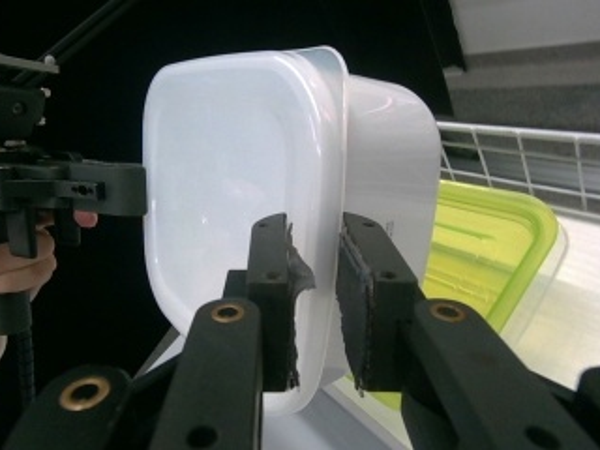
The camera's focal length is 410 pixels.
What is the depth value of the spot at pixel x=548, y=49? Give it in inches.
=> It's about 72 inches away.
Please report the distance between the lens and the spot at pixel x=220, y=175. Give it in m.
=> Estimated at 0.16 meters.
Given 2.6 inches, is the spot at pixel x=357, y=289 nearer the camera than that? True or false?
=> false
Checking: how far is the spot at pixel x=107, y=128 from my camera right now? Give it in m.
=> Roughly 1.12 meters.
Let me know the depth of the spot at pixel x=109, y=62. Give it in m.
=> It's 1.08 meters away.
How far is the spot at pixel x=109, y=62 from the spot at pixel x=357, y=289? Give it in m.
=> I get 1.21 meters.
